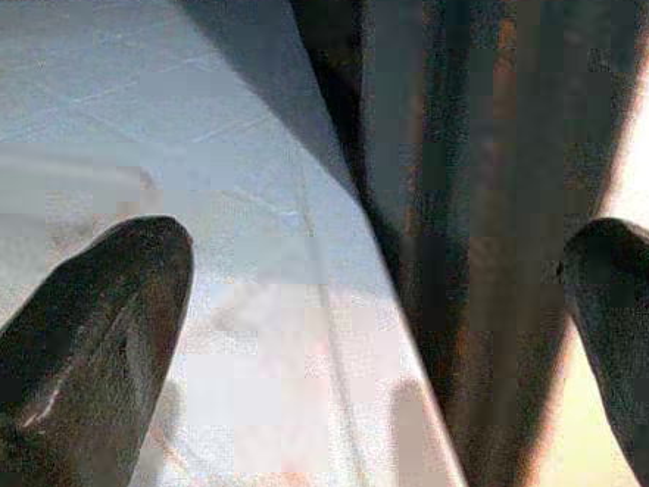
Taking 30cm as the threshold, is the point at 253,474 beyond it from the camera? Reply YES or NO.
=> NO
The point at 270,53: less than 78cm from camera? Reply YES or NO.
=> YES
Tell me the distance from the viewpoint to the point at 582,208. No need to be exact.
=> 18cm
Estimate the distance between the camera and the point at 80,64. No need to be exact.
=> 47cm
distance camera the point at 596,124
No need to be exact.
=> 17cm
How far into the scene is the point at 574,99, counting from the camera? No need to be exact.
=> 16cm
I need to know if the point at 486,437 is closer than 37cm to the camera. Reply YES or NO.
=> YES
